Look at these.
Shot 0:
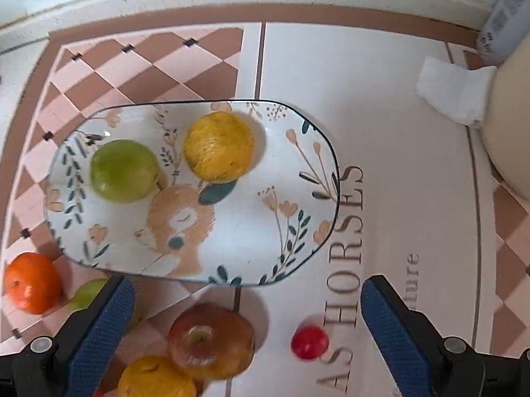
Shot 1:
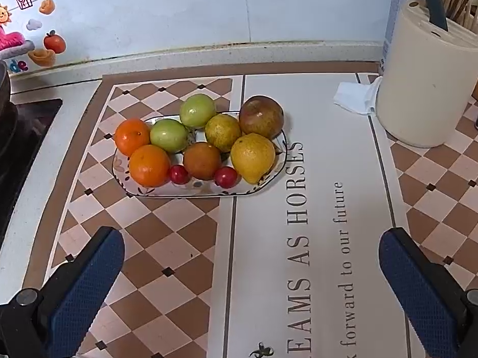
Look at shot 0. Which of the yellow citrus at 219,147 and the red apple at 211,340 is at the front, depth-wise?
red apple
